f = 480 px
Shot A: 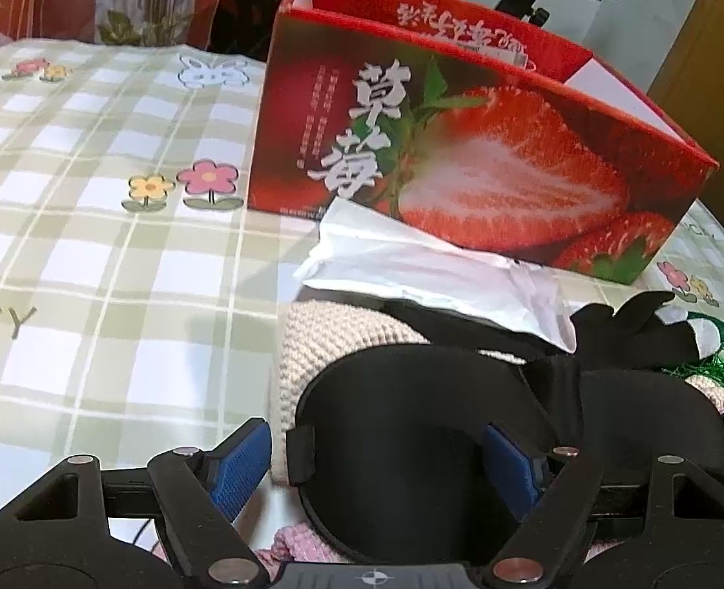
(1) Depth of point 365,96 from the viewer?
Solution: 246 millimeters
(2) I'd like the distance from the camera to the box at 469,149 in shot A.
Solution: 270 millimeters
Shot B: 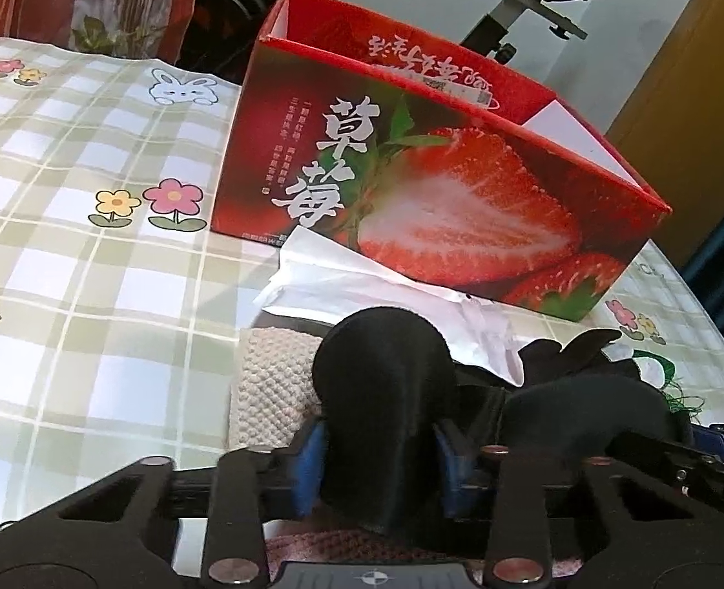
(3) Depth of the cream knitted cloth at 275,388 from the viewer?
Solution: 179 millimeters
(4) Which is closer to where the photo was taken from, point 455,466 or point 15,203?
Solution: Point 455,466
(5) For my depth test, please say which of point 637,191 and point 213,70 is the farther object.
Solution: Point 213,70
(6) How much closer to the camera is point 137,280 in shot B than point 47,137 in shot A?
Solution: 53 millimeters
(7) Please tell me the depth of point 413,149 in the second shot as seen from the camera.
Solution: 270 millimeters
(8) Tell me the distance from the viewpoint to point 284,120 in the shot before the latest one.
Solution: 256 millimeters
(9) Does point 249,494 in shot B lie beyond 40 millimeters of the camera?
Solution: Yes
